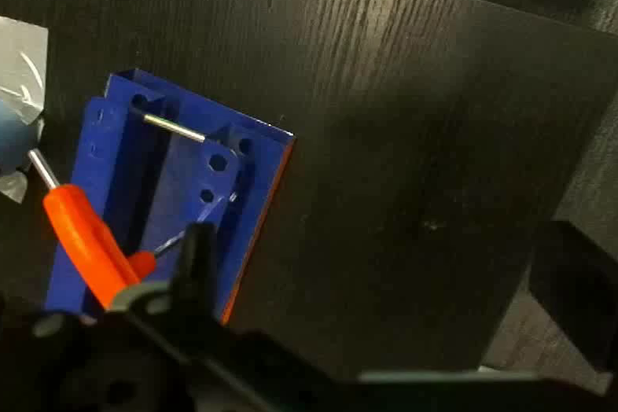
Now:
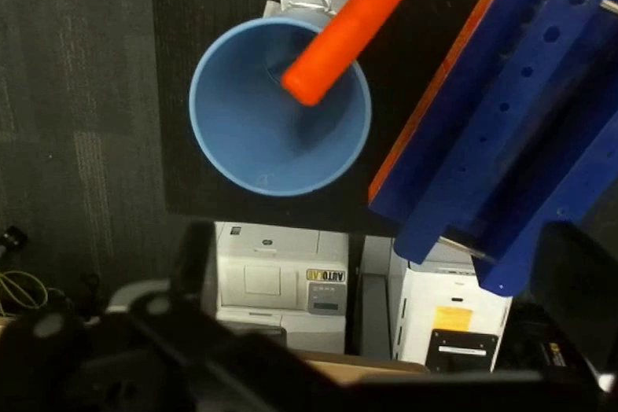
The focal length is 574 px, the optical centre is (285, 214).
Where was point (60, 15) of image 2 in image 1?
hidden
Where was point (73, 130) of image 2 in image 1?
hidden
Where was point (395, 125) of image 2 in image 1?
hidden
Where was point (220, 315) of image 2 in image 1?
hidden
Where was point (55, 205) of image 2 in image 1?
out of view
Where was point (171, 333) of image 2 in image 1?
on the gripper
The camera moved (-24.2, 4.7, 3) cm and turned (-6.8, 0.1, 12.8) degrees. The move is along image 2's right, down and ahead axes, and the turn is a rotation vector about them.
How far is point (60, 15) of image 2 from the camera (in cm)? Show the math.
In image 1: hidden, so can't triangulate
Depth by eye ≈ 137.8 cm
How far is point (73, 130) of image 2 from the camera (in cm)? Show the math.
In image 1: hidden, so can't triangulate
Depth by eye ≈ 152.6 cm
